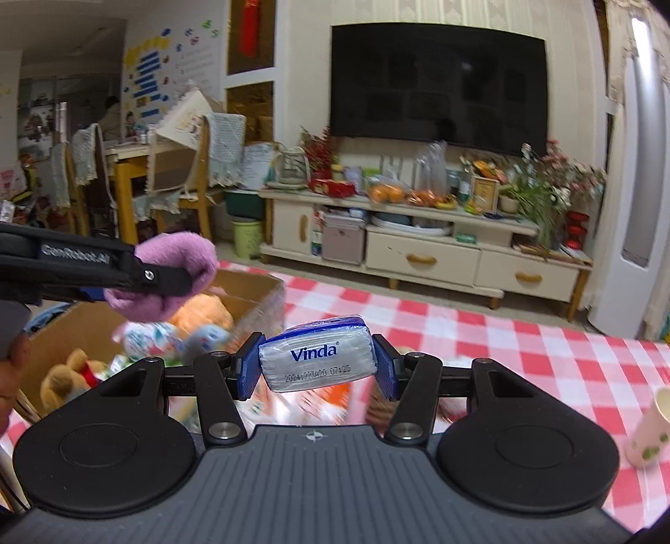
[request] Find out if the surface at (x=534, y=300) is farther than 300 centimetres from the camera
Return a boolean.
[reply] False
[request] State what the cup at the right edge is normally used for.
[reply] It is normally used for holding drinks.
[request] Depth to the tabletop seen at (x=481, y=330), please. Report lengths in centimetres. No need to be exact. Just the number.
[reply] 42
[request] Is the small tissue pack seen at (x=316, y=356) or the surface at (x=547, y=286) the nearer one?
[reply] small tissue pack seen at (x=316, y=356)
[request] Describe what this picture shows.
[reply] A black gripper holds a small Vinda pack over a pink-and-white checked cloth, with a box of soft toys and a living room with a TV cabinet behind it.
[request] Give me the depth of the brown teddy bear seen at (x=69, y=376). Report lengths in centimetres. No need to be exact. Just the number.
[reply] 19
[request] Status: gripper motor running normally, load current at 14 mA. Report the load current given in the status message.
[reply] 14 mA
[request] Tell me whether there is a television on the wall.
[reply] Yes, there is.
